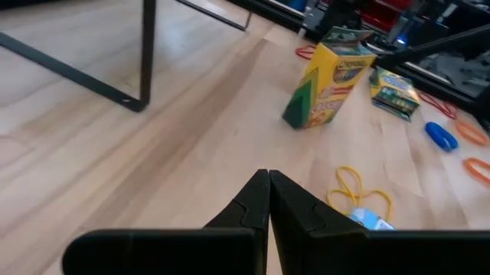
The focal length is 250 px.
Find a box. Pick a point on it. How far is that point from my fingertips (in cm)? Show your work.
Where the fingertips would meet: pixel (270, 182), depth ≈ 11.0 cm
Box: pixel (342, 58), depth ≈ 23.3 cm
Ahead = object depth - fingertip depth = 23.3 - 11.0 = 12.3 cm
Right of the fingertips ≈ 8.0 cm
Down from the fingertips ≈ -9.6 cm
Straight-line distance = √(ahead² + right² + down²) = √(12.3² + 8.0² + (-9.6)²) = 17.5 cm
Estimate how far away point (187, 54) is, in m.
0.337
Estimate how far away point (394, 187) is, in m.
0.274
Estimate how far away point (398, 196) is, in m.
0.265
